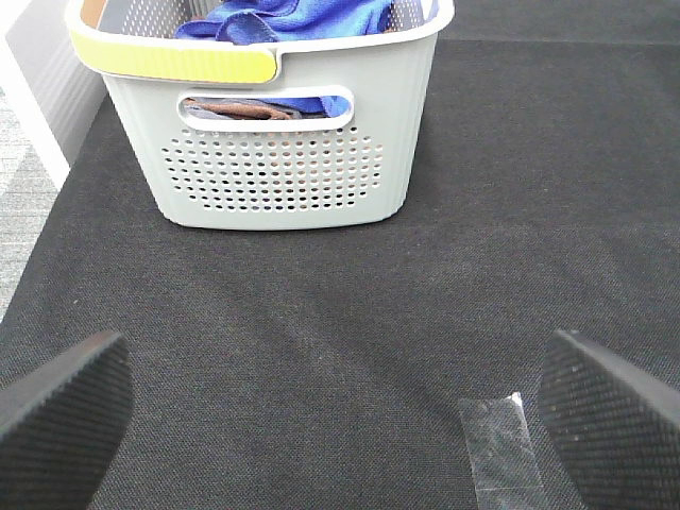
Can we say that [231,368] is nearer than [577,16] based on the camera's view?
Yes

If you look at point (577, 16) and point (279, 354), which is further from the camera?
point (577, 16)

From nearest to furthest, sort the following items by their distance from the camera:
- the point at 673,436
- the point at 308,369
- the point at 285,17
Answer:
the point at 673,436 < the point at 308,369 < the point at 285,17

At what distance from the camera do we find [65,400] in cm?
9.3

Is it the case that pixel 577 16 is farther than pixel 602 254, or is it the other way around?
pixel 577 16

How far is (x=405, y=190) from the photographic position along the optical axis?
470 mm

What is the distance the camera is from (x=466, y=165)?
1.778ft

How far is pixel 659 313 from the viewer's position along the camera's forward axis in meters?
0.424

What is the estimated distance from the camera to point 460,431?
36.3 centimetres

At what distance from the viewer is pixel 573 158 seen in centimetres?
54.7

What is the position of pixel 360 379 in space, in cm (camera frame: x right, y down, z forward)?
(1.7, 10.9, 38.8)

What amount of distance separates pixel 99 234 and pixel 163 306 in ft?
0.358

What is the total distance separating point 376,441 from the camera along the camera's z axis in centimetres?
35.9

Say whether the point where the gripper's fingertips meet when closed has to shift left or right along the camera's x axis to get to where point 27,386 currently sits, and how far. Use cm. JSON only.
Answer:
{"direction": "left", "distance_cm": 5.3}

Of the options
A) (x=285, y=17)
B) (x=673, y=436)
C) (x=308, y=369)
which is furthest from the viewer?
(x=285, y=17)

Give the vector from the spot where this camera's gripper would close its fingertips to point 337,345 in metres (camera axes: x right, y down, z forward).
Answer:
(0.000, 0.057, 0.286)

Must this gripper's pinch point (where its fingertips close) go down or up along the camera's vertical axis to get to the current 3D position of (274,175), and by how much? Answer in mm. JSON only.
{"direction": "up", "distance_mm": 77}

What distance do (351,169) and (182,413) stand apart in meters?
0.222

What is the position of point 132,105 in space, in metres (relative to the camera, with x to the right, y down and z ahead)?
(-0.144, -0.088, 0.369)

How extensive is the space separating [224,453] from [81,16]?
0.303 m

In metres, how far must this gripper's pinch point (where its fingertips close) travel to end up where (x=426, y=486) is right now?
0.262

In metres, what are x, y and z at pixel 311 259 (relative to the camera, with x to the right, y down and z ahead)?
(-0.023, 0.025, 0.462)

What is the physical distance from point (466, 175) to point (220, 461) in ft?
1.135

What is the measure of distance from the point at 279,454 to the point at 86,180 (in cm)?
34.3

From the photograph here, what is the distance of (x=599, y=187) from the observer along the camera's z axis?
1.702ft

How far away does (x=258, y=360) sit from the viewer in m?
0.399

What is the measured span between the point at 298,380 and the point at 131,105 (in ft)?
0.755
